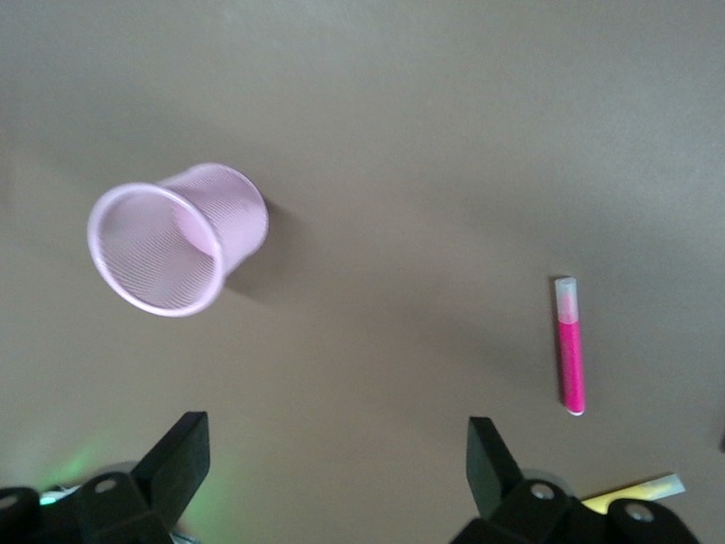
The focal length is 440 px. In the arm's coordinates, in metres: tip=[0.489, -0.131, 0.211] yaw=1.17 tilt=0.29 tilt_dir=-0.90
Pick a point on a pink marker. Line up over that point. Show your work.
Pink marker: at (568, 308)
Going straight down, the gripper lands at: (389, 264)
Error right in the image ≈ 0.143 m
Error up in the image ≈ -0.031 m
Image right, in the arm's axes = (cos(yaw), sin(yaw)) = (cos(1.17), sin(1.17)) = (0.390, 0.921)
Image up, in the arm's axes = (-sin(yaw), cos(yaw)) = (-0.921, 0.390)
Move = error right × image right + error up × image up = 0.143 × (0.390, 0.921) + (-0.031) × (-0.921, 0.390) = (0.084, 0.120) m
Goal = tip + move = (0.489, -0.131) + (0.084, 0.120) = (0.573, -0.011) m
Length of the move = √(0.084² + 0.120²) = 0.146 m
Lined up before moving (within 0.02 m)? 0.146 ≥ 0.02, so no
